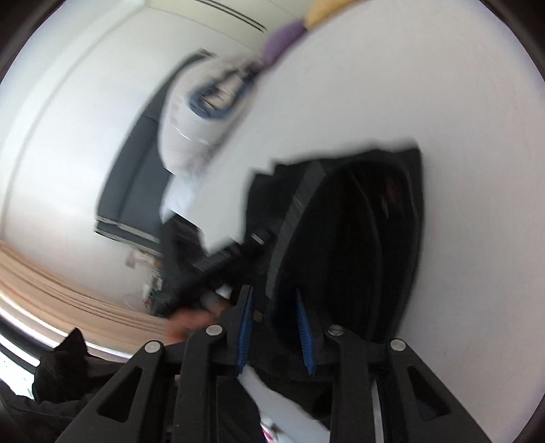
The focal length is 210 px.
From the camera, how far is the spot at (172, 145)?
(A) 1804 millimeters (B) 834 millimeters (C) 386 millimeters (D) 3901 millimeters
B
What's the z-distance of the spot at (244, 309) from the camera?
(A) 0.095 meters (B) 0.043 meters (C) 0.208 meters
A
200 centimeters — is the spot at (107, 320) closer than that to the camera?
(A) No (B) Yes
B
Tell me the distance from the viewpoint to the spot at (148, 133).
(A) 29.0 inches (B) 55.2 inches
B
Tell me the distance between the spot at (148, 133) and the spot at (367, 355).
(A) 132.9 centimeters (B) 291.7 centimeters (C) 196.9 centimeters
C
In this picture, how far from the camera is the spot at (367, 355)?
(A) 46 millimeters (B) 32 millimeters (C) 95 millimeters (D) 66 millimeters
D
